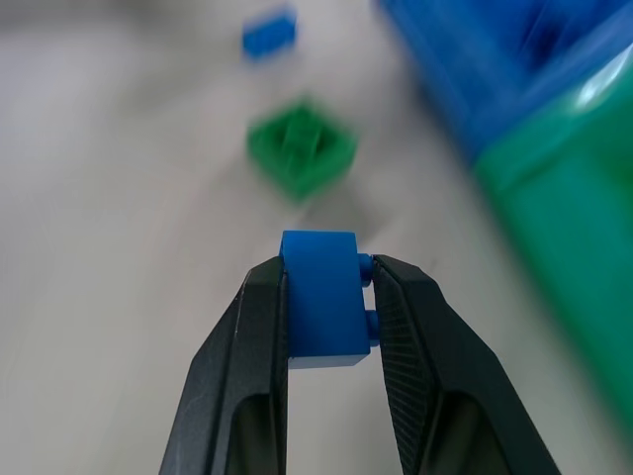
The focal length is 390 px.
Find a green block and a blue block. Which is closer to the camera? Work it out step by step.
Green block: at (300, 145), depth ≈ 15.5 cm
Blue block: at (269, 34), depth ≈ 20.8 cm
Depths: 15.5 < 20.8
Closer: green block
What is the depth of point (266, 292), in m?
0.08
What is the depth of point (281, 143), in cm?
15.6
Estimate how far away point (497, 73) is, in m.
0.14
